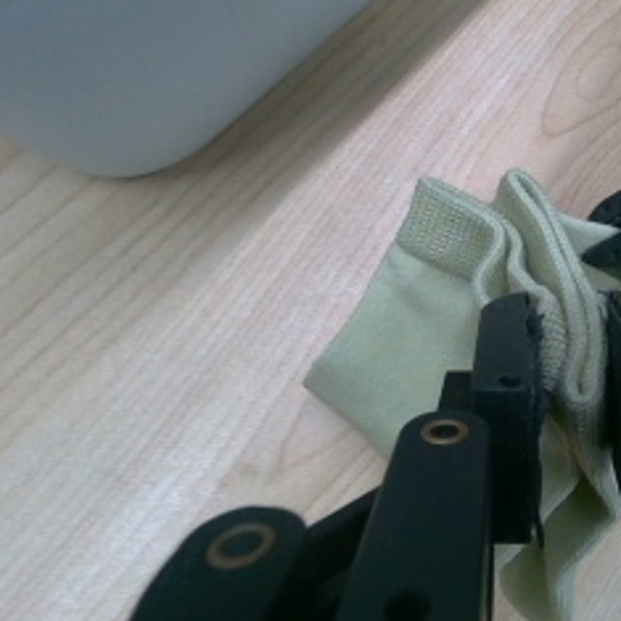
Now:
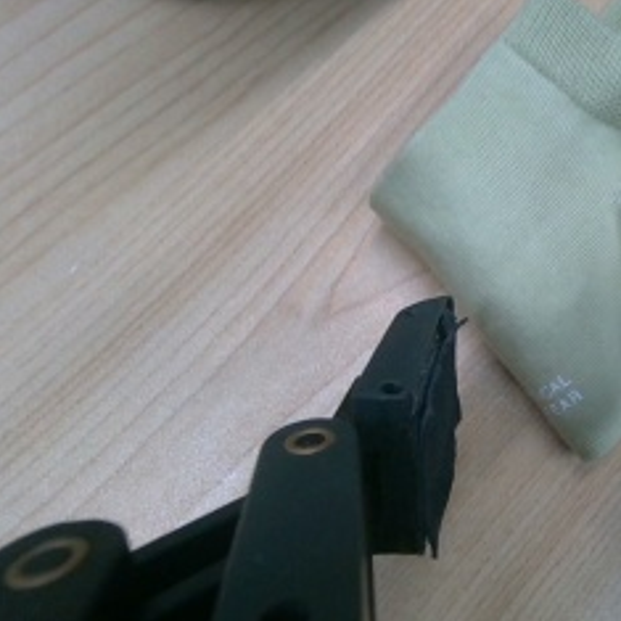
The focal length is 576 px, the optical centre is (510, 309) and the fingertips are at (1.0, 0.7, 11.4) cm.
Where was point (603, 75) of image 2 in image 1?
[488, 257]
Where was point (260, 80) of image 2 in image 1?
[199, 253]
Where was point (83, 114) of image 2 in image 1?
[34, 301]
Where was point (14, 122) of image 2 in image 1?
out of view
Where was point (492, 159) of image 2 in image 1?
[400, 354]
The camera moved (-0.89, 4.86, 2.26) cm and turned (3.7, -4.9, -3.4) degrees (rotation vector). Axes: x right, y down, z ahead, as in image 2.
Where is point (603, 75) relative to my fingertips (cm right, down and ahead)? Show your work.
Match in image 1: (488, 257)
Lens distortion: small
With the camera's turn undone = (488, 257) rotated by (-3.7, 4.9, 3.4) degrees = (539, 295)
Disparity in y = 295 − 75 = 220 px
Pixels from centre = 295 − 309 = -14 px
Depth = (focal length × move down − pixels from centre × move ahead) ÷ disparity = (576 × 4.86 − (-14) × 2.26) ÷ 220 = (2799.36 − (-31.64)) ÷ 220 = 2831 ÷ 220 = 12.9 cm
Right of the camera = (x − centre x) × depth ÷ focal length = (603 − 510) × 12.9 ÷ 576 = 2.1 cm
Down from the camera = (y − centre y) × depth ÷ focal length = (75 − 309) × 12.9 ÷ 576 = -5.2 cm
Offset = (right, down, depth) − fingertips = (2.1, -5.2, 12.9) − (1.0, 0.7, 11.4) = (1.1, -5.9, 1.5) cm
Between the fingers? no
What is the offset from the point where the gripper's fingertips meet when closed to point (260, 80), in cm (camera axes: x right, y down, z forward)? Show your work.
Match in image 1: (199, 253)
Lens distortion: small
With the camera's turn undone = (199, 253) rotated by (-3.7, 4.9, 3.4) degrees = (264, 276)
Disparity in y = 276 − 80 = 196 px
Pixels from centre = 276 − 309 = -33 px
Depth = (focal length × move down − pixels from centre × move ahead) ÷ disparity = (576 × 4.86 − (-33) × 2.26) ÷ 196 = (2799.36 − (-74.58)) ÷ 196 = 2873.94 ÷ 196 = 14.7 cm
Right of the camera = (x − centre x) × depth ÷ focal length = (260 − 510) × 14.7 ÷ 576 = -6.4 cm
Down from the camera = (y − centre y) × depth ÷ focal length = (80 − 309) × 14.7 ÷ 576 = -5.8 cm
Offset = (right, down, depth) − fingertips = (-6.4, -5.8, 14.7) − (1.0, 0.7, 11.4) = (-7.4, -6.5, 3.3) cm
Between the fingers? no
